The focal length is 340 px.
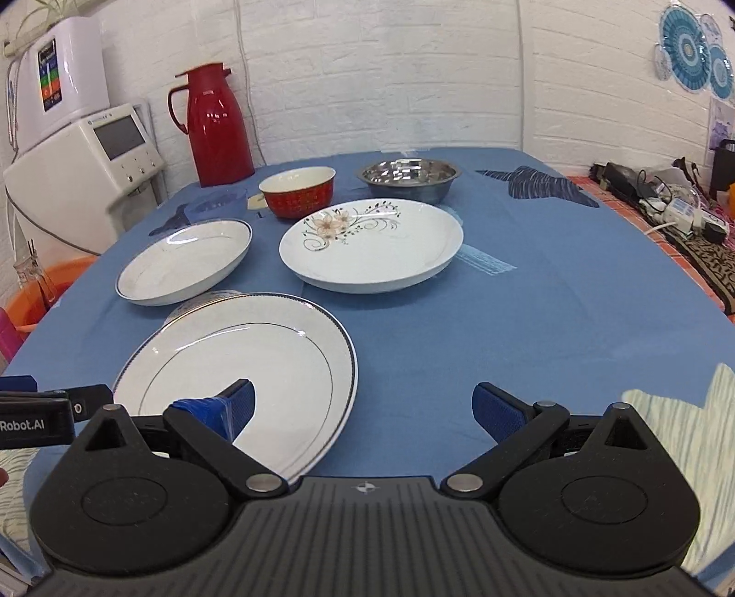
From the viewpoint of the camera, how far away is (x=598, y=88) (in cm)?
65.6

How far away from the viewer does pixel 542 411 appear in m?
0.085

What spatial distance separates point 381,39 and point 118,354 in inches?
31.74

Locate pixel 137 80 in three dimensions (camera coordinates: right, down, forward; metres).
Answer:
(-0.624, -0.594, 0.629)

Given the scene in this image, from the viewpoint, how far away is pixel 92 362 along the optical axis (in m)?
0.262

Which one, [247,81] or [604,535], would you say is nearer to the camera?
[604,535]

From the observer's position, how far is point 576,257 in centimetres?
32.8

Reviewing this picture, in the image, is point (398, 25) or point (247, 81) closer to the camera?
point (398, 25)

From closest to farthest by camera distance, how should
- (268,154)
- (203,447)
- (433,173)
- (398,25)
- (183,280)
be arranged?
(203,447)
(183,280)
(433,173)
(398,25)
(268,154)

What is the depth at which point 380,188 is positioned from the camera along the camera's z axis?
1.405 feet

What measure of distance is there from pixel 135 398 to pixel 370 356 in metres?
0.182

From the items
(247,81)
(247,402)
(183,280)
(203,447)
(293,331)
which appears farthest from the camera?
(247,81)

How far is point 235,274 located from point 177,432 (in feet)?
1.032

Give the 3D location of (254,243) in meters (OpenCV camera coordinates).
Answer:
(-0.146, -0.073, 0.424)

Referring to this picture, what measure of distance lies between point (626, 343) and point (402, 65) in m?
0.755

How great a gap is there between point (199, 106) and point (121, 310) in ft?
1.775

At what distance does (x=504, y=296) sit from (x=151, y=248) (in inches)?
17.02

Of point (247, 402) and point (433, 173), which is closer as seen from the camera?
point (247, 402)

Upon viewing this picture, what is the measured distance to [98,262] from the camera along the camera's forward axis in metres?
0.462

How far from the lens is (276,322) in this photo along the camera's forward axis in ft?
0.852

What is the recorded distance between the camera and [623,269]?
302mm

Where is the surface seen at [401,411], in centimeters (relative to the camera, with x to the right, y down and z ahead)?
(2.1, 7.0, 20.6)

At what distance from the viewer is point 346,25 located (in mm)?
610
